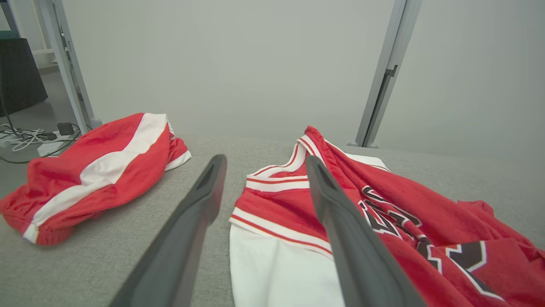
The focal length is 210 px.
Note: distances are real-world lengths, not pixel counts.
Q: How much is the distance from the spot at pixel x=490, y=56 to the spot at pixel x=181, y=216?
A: 865 mm
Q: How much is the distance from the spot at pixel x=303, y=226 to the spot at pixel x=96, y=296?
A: 190 mm
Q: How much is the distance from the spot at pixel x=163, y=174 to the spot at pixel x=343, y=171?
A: 258 mm
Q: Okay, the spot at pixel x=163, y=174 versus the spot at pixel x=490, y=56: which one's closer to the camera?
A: the spot at pixel x=163, y=174
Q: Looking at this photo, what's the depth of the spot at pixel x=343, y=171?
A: 297 mm
